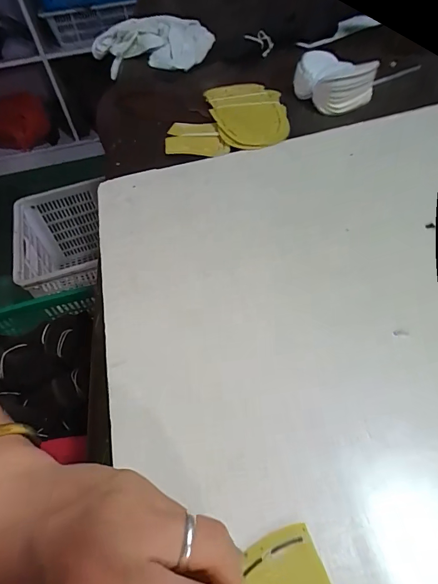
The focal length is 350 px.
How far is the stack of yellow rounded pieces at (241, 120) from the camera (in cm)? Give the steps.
Opposite edges: (209, 111), (286, 111)
Actual span ≈ 10.9 cm
Span in pixels = 286 - 209 = 77 px
Depth = focal length · actual span / span in pixels = 350 · 10.9 / 77 = 49.5 cm
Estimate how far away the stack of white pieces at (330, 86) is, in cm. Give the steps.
Opposite edges: (293, 82), (374, 82)
Actual span ≈ 11.6 cm
Span in pixels = 374 - 293 = 81 px
Depth = focal length · actual span / span in pixels = 350 · 11.6 / 81 = 50.1 cm
